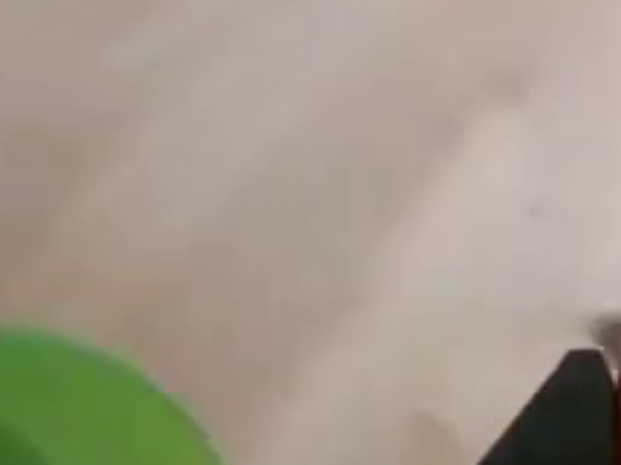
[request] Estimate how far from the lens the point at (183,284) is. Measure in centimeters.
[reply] 24.0
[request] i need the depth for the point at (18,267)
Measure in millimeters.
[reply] 218
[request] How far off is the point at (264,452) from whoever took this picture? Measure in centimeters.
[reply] 25.0
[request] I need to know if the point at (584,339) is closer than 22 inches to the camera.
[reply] yes
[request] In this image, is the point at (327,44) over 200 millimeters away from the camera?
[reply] yes
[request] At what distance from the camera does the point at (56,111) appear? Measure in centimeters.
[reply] 22.5
